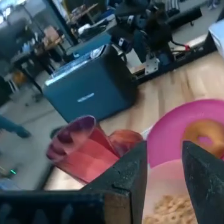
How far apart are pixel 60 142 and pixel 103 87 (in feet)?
0.875

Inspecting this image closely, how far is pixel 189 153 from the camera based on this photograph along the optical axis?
0.278 feet

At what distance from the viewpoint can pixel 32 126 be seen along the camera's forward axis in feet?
12.653

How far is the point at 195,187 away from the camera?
7.9 centimetres

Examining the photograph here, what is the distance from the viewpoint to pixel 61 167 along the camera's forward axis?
0.294 meters

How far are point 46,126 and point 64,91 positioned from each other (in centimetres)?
300.9

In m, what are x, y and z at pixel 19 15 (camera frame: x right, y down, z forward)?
(-1.998, -2.119, 4.803)

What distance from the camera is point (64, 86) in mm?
589

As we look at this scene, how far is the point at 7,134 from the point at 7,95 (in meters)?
1.550

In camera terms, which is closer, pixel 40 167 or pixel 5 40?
pixel 40 167

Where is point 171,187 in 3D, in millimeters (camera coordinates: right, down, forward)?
(89, 112, 286)

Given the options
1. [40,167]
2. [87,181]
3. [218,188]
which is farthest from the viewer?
[40,167]

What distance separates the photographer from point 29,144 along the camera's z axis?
10.735 ft

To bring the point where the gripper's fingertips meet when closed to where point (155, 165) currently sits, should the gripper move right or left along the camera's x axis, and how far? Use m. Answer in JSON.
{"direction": "right", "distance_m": 0.053}

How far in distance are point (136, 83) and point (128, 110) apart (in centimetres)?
10.4

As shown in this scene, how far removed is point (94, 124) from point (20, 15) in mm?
5353

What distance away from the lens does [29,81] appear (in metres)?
5.080

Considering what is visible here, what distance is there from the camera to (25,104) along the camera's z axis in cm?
529.6

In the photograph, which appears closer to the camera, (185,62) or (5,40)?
(185,62)

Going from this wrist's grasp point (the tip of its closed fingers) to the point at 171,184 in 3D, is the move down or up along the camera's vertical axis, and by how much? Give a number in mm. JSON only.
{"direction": "down", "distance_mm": 87}

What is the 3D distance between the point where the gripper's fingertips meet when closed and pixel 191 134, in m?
0.291

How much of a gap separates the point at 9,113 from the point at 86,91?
17.927 ft

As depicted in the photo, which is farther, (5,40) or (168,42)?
(5,40)

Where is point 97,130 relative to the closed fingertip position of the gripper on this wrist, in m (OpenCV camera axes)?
(-0.049, 0.007, 0.194)

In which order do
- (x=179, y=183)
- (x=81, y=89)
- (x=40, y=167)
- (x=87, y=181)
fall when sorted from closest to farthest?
(x=179, y=183) < (x=87, y=181) < (x=81, y=89) < (x=40, y=167)

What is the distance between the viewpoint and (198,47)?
2.075 feet

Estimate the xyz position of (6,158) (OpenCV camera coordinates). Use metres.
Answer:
(-1.556, 0.698, 3.312)
